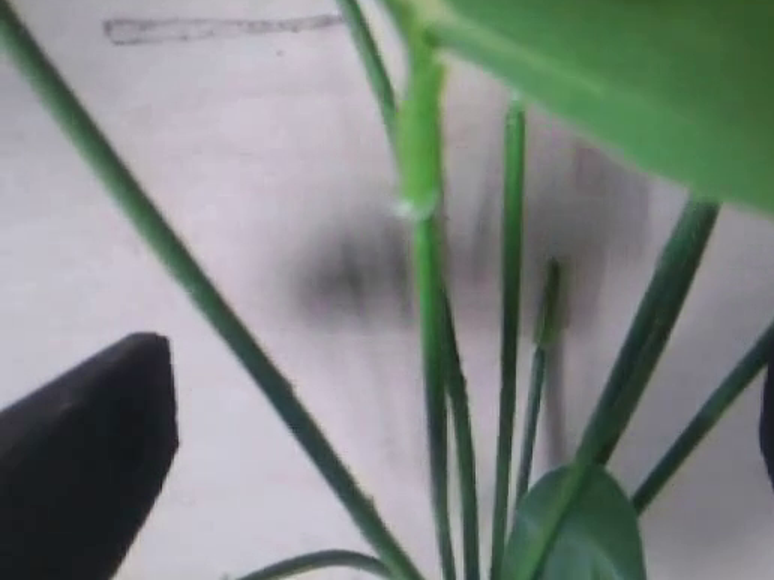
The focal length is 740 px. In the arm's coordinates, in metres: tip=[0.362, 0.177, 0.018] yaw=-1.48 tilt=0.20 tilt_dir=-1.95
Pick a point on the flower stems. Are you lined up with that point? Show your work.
Flower stems: pixel (428, 236)
Where the gripper would land: (442, 268)
Offset right in the image ≈ -0.003 m
Offset up in the image ≈ 0.007 m
Image right, in the arm's axes = (cos(yaw), sin(yaw)) = (cos(-1.48), sin(-1.48)) = (0.091, -0.996)
Image up, in the arm's axes = (-sin(yaw), cos(yaw)) = (0.996, 0.091)
Move = offset right * image right + offset up * image up = -0.003 * (0.091, -0.996) + 0.007 * (0.996, 0.091) = (0.007, 0.004) m
New position = tip + move = (0.362, 0.177) + (0.007, 0.004) = (0.369, 0.181) m
Distance to move = sqrt(0.007^2 + 0.004^2) = 0.008 m
Lined up (within 0.02 m)? 0.008 < 0.02, so yes
